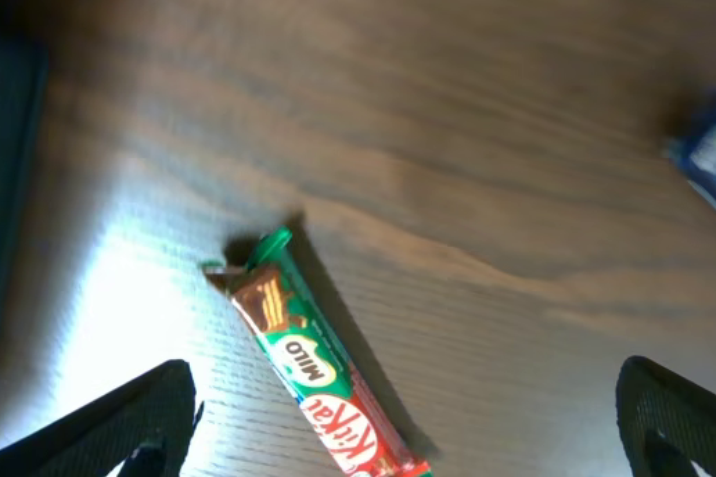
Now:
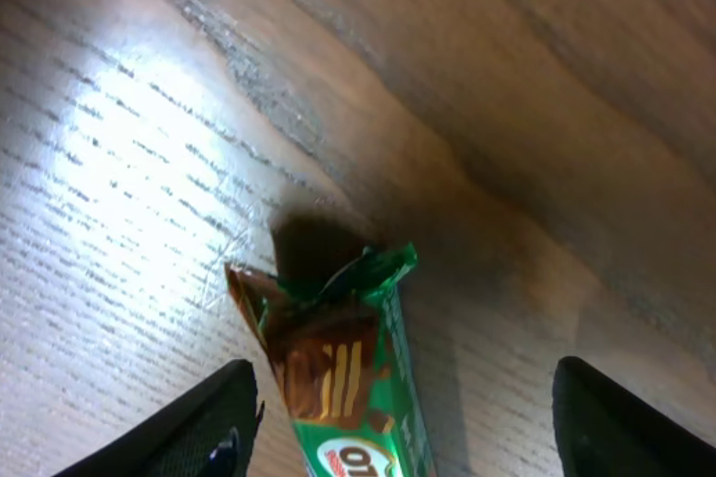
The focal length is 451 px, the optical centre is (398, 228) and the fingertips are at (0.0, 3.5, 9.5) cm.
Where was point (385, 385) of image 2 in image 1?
[294, 299]
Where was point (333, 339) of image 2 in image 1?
[260, 282]
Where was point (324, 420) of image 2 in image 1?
[271, 329]
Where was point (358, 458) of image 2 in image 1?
[295, 348]
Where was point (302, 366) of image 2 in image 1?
[250, 301]
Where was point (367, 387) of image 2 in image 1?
[284, 302]
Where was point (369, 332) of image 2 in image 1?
[277, 273]
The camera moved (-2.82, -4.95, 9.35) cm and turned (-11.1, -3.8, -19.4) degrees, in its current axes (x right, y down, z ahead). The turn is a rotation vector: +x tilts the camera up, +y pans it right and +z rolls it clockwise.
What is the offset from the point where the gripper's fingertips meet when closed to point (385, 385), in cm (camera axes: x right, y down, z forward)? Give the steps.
Same point in image 1: (294, 299)
Lens distortion: small
With the camera's turn undone = (294, 299) rotated by (11.1, 3.8, 19.4) degrees = (322, 179)
Shift in y = 179 - 385 = -206 px
Pixels from centre = 179 - 228 = -49 px
Depth = (focal length * move down - pixels from centre * move ahead) / shift = (451 * (-4.95) - (-49) * 9.35) / (-206) = (-2232.45 - (-458.15)) / (-206) = -1774.3 / (-206) = 8.6 cm
Right of the camera = (x - centre x) * depth / focal length = (385 - 398) * 8.6 / 451 = -0.2 cm
Down from the camera = (y - centre y) * depth / focal length = (385 - 228) * 8.6 / 451 = 3.0 cm
Offset = (right, down, depth) - fingertips = (-0.2, 3.0, 8.6) - (0.0, 3.5, 9.5) = (-0.2, -0.5, -0.9) cm
Between the fingers? yes
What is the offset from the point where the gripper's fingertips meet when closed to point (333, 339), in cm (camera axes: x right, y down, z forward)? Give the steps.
Same point in image 1: (260, 282)
Lens distortion: small
With the camera's turn undone = (260, 282) rotated by (11.1, 3.8, 19.4) degrees = (296, 152)
Shift in y = 152 - 339 = -187 px
Pixels from centre = 152 - 228 = -76 px
Depth = (focal length * move down - pixels from centre * move ahead) / shift = (451 * (-4.95) - (-76) * 9.35) / (-187) = (-2232.45 - (-710.6)) / (-187) = -1521.85 / (-187) = 8.1 cm
Right of the camera = (x - centre x) * depth / focal length = (333 - 398) * 8.1 / 451 = -1.2 cm
Down from the camera = (y - centre y) * depth / focal length = (339 - 228) * 8.1 / 451 = 2.0 cm
Offset = (right, down, depth) - fingertips = (-1.2, 2.0, 8.1) - (0.0, 3.5, 9.5) = (-1.2, -1.5, -1.4) cm
Between the fingers? no
